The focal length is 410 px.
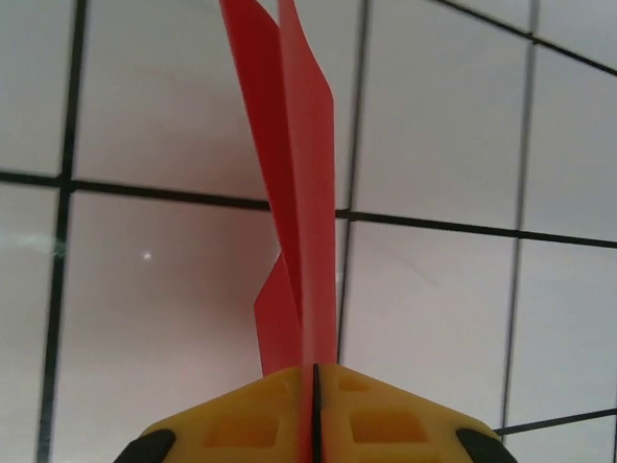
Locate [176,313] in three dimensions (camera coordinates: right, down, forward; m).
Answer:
(-0.044, 0.027, 0.138)

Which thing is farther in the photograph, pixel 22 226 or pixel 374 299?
pixel 374 299

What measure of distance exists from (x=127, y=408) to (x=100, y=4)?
0.418ft

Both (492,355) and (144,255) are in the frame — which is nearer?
(144,255)

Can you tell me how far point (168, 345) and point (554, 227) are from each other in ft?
0.663

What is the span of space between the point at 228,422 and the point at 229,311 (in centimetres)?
7.8

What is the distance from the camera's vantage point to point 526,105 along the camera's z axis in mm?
209

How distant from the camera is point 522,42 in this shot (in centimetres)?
20.7

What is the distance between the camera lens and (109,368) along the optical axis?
129 mm

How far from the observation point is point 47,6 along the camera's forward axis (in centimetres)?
12.0

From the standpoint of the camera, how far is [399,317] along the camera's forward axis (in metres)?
0.177

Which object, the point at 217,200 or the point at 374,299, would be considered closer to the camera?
the point at 217,200

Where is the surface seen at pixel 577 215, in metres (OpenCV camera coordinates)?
(0.150, -0.009, 0.229)

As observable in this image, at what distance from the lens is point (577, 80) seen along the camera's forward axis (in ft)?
0.745

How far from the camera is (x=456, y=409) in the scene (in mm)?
194

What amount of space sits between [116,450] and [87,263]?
0.201 feet

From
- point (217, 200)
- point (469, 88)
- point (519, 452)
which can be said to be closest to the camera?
point (217, 200)

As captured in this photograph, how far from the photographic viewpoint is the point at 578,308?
0.232 meters

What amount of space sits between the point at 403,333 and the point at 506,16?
16.1 cm

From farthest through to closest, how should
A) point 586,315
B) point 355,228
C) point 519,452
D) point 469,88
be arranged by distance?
point 586,315, point 519,452, point 469,88, point 355,228

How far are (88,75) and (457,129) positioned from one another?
150 millimetres

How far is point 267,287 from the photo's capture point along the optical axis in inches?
5.73

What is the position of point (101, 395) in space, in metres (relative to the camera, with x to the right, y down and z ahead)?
(-0.065, 0.052, 0.128)
